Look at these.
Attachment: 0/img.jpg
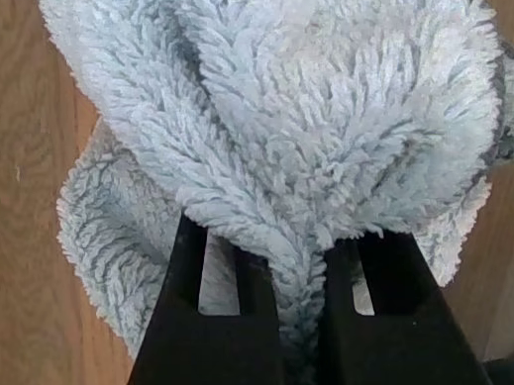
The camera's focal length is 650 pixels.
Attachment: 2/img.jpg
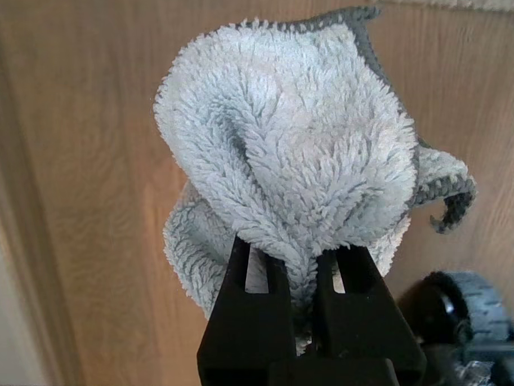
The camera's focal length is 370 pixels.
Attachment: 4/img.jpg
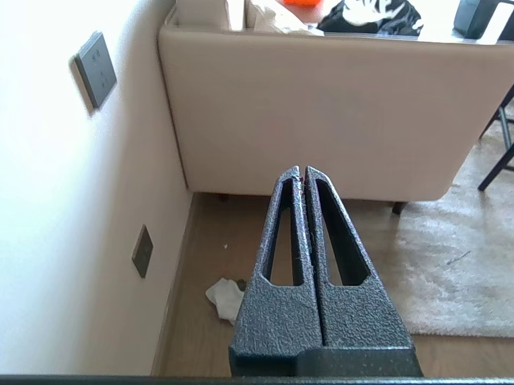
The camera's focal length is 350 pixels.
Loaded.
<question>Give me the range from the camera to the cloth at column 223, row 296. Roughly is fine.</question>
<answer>104cm</answer>
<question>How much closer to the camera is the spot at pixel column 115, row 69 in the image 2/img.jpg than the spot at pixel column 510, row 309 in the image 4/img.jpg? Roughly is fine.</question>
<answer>61cm</answer>
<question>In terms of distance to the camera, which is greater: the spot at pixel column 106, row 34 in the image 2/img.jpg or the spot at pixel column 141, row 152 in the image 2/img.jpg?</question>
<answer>The spot at pixel column 141, row 152 in the image 2/img.jpg</answer>
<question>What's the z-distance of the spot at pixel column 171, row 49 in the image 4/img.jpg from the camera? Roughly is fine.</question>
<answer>79cm</answer>
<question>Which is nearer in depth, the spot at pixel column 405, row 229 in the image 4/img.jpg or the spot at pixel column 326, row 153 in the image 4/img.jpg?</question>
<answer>The spot at pixel column 326, row 153 in the image 4/img.jpg</answer>
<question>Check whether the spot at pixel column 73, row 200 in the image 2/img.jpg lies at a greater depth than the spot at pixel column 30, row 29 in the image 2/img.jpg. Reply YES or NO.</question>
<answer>YES</answer>
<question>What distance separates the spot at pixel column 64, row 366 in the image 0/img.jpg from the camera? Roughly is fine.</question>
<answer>60cm</answer>
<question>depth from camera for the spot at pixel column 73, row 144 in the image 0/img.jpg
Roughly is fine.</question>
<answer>50cm</answer>
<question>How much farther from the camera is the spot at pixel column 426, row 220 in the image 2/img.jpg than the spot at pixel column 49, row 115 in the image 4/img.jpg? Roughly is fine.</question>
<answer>12cm</answer>
